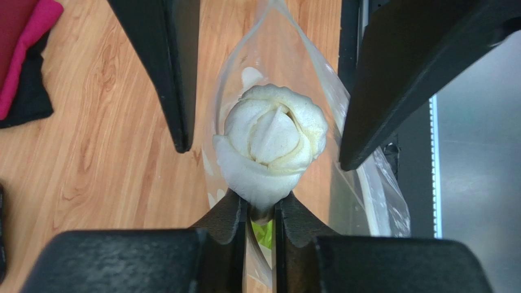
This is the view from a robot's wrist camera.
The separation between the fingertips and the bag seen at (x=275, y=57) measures 334mm.
